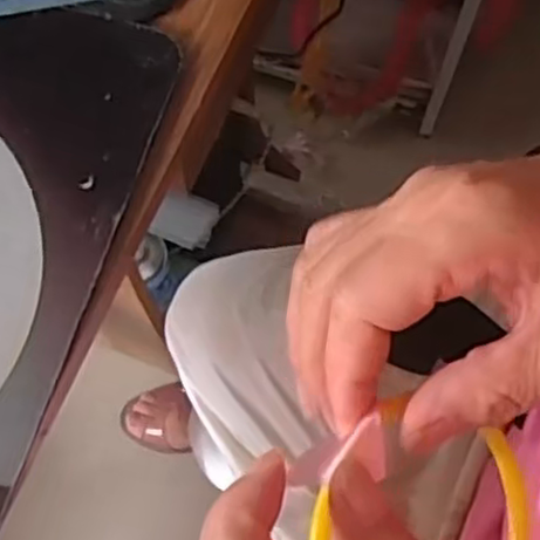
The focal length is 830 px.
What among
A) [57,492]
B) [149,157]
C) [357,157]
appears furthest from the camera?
[357,157]

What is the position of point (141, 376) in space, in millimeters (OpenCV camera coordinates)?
(-154, 127, 988)

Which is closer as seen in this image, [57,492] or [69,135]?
[69,135]

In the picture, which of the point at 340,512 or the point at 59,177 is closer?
the point at 340,512

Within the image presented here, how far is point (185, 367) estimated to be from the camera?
57.4 centimetres

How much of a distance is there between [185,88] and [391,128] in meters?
0.779

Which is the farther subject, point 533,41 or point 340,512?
point 533,41

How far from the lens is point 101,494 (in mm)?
964

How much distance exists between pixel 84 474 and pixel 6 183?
716 mm

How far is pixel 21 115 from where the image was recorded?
32.1 centimetres

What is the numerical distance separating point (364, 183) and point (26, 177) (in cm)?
77.4

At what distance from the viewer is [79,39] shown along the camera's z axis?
33.2 cm

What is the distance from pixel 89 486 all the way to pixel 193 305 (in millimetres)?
500

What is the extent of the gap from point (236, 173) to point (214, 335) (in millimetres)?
418

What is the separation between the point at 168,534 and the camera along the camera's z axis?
96.6 centimetres

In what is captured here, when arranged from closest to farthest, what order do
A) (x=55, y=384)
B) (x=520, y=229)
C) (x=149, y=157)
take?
(x=520, y=229)
(x=55, y=384)
(x=149, y=157)

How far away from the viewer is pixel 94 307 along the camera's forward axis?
0.299 meters

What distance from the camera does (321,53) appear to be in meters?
1.017

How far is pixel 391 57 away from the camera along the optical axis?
1.019 meters

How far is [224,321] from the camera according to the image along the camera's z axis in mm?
534

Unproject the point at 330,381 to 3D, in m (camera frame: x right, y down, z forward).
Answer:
(0.017, 0.031, 0.236)

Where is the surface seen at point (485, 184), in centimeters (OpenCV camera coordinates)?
(5.6, -2.2, 21.8)

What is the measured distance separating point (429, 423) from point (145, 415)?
0.754 m
